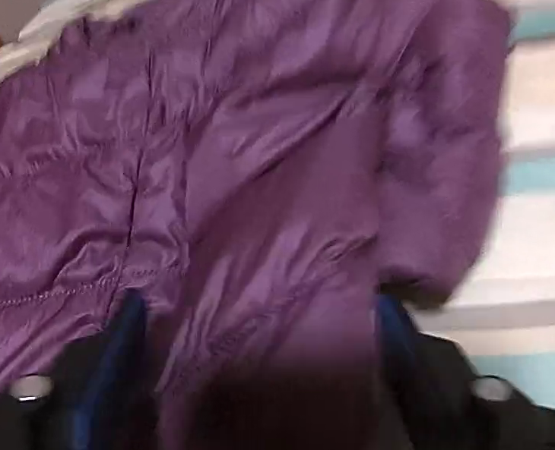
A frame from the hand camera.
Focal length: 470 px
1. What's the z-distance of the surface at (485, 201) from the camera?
133 mm from the camera.
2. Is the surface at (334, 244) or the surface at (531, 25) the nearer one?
The surface at (334, 244).
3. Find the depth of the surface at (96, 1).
It's roughly 571 mm from the lens.
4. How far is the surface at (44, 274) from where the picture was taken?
It's roughly 155 mm from the lens.
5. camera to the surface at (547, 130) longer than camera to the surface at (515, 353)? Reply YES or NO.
YES
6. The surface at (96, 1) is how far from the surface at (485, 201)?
I get 622 mm.
